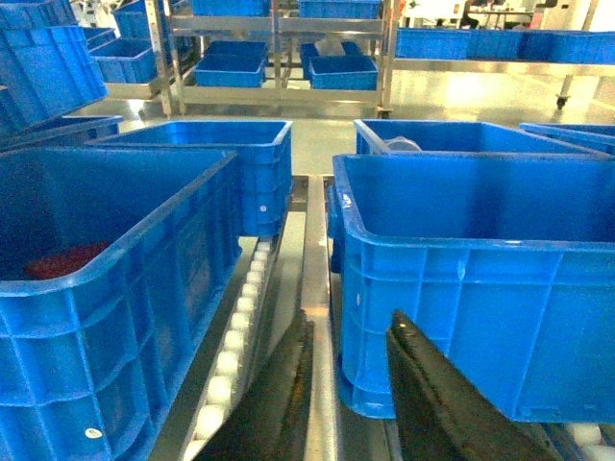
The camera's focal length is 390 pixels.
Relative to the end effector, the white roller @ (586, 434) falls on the right.
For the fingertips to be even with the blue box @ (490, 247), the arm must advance 14cm.
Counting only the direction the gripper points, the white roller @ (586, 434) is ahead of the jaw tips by 12cm.
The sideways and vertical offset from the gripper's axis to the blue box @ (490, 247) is 11cm right and 7cm down.
